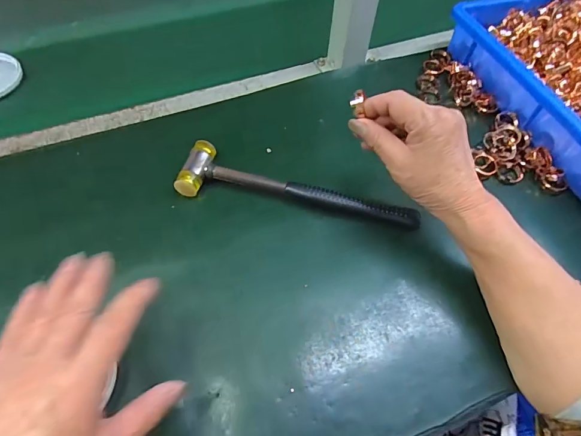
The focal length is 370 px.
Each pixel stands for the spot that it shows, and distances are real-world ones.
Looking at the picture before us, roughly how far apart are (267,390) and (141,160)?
0.268 meters

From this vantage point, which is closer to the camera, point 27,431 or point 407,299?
point 27,431

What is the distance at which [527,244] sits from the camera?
28.9 centimetres

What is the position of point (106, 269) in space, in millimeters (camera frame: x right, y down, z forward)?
(-128, 36, 260)

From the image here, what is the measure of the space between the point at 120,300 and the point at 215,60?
21.23 inches

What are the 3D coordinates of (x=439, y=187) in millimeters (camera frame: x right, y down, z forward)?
(117, -24, 294)

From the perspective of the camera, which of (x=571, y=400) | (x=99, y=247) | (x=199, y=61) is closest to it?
(x=571, y=400)

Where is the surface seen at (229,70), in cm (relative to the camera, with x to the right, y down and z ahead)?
(-10.9, -26.4, 67.0)

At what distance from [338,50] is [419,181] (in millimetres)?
265

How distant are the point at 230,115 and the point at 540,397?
15.88 inches

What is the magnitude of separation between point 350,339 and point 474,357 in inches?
3.98

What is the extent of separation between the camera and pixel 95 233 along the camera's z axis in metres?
0.353

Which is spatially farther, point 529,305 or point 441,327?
point 441,327

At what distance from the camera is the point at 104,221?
362 millimetres

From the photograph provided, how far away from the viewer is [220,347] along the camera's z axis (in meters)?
0.312

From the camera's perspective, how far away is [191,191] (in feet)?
1.231

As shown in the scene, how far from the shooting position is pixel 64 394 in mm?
189

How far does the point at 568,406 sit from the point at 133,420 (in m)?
0.294

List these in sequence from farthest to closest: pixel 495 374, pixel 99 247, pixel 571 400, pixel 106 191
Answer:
1. pixel 106 191
2. pixel 99 247
3. pixel 495 374
4. pixel 571 400

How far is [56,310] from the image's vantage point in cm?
23.1

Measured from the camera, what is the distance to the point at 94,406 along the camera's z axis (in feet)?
0.654

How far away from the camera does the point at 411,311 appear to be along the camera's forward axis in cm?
32.9

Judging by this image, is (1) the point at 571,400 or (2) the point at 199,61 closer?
(1) the point at 571,400
